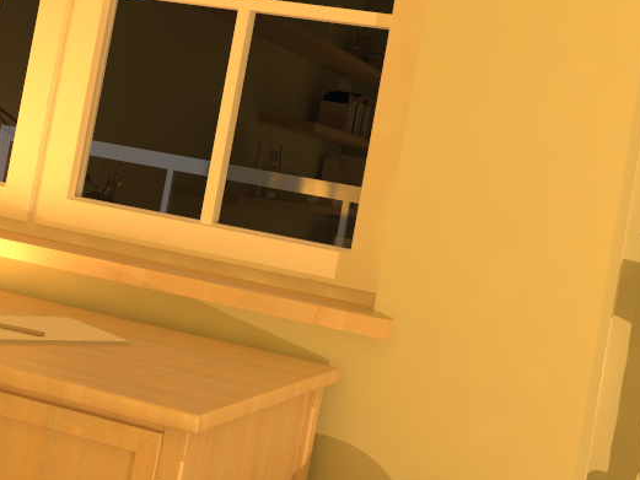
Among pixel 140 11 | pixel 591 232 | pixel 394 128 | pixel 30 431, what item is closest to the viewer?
pixel 30 431

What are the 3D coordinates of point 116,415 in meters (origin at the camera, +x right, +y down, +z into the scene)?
(-0.32, 0.27, 1.74)

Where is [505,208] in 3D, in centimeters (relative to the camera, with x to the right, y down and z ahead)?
(38, -7, 221)

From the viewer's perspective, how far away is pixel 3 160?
2.79 meters

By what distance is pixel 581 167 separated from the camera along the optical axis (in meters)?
2.16

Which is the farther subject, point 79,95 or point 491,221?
point 79,95

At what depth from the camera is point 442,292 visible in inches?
88.8

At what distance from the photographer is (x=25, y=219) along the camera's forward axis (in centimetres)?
274

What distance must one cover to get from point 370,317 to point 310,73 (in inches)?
24.4

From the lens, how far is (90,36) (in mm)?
2684

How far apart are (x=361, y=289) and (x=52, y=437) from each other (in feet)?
2.87

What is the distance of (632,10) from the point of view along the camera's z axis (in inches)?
83.9

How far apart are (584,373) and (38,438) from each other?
1.04 meters

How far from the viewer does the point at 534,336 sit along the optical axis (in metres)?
2.19

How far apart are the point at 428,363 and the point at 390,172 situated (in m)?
0.44

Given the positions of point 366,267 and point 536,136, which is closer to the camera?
point 536,136

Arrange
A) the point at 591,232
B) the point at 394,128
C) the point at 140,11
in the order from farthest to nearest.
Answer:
the point at 140,11 → the point at 394,128 → the point at 591,232

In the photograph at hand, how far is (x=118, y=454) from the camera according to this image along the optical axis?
1729 millimetres

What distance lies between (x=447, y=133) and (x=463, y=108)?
0.20 ft

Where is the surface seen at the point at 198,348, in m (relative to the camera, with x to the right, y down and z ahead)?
(-0.25, 0.22, 2.25)

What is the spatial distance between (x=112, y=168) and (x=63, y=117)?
7.1 inches

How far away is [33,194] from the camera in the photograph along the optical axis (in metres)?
2.74

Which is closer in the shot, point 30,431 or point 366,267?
point 30,431
